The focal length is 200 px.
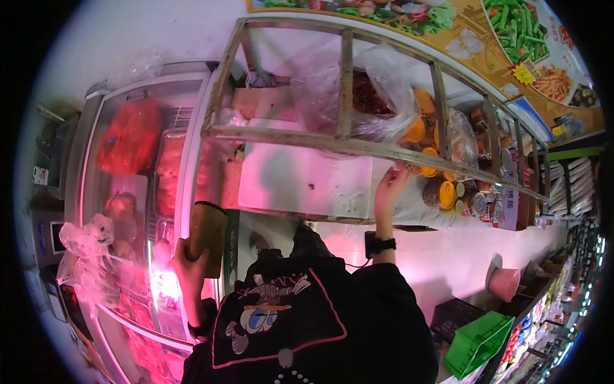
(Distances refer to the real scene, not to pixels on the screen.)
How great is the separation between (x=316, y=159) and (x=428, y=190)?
43.5 centimetres

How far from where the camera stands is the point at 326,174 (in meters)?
0.627

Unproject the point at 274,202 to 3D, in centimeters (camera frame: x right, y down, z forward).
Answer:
(-12.1, 2.6, 60.8)

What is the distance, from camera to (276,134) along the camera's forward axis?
0.356m

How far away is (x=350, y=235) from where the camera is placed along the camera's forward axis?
3.994ft

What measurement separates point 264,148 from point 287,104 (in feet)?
0.536

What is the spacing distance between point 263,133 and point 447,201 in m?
0.625

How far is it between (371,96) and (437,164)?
10.62 inches

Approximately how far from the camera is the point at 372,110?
0.495 m

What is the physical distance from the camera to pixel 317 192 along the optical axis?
24.61 inches

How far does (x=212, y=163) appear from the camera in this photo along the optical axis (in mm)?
664

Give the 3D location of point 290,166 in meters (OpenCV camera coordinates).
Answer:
(-0.071, -0.086, 0.614)

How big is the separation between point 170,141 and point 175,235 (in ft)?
1.556

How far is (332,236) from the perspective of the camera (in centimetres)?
133.0

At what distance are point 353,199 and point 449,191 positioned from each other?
1.171 feet

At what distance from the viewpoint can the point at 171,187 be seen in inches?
26.29

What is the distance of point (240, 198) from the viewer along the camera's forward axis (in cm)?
59.2

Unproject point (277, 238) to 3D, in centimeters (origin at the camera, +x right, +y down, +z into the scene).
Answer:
(-23.5, 29.4, 127.7)
